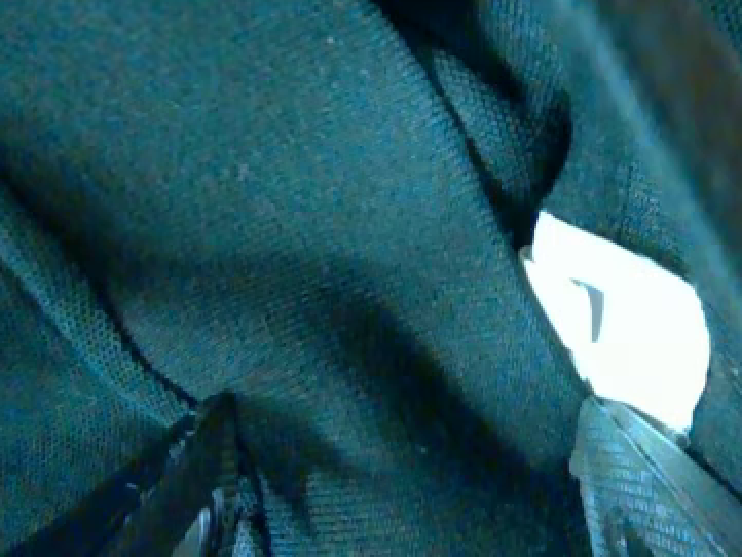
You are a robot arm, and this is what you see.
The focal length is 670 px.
How far must I translate sideways so my jaws align with the dark cloth at (192,107)? Tell me briefly.
Looks like 1.4 inches left.
How far is the dark cloth at (192,107) from where the picture was taken? Tell me briefly.
Estimated at 4.0 inches.
